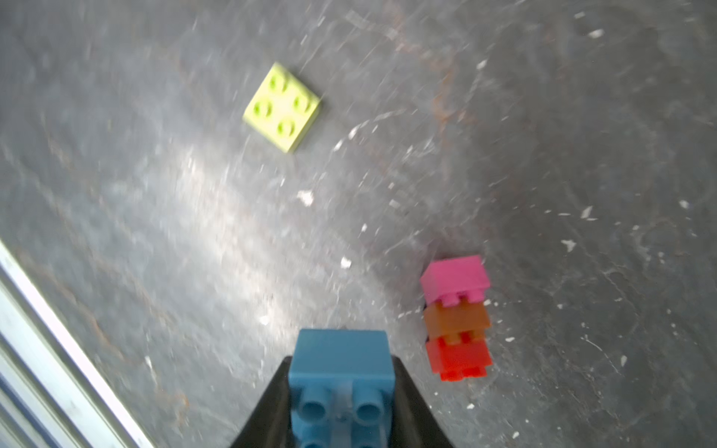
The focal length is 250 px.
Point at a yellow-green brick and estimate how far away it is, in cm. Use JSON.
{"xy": [282, 109], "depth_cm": 14.6}
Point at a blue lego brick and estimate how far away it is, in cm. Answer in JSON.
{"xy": [342, 377], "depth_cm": 7.4}
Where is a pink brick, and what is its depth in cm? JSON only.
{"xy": [456, 277], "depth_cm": 15.5}
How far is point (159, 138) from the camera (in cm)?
16.3
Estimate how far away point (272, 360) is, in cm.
19.2
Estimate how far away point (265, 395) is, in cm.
7.4
